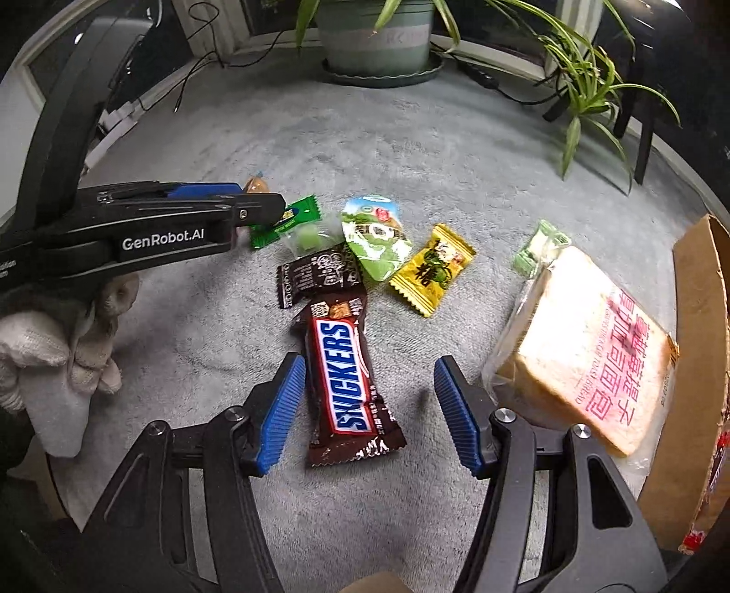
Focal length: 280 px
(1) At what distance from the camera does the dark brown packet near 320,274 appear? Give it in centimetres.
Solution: 14.7
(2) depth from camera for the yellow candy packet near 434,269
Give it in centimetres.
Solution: 14.6
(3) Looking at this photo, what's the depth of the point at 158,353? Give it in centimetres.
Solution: 14.5
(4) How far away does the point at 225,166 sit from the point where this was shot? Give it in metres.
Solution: 0.214
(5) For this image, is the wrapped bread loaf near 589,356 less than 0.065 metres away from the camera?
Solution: no
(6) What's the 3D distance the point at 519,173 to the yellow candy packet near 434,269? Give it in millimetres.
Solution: 121
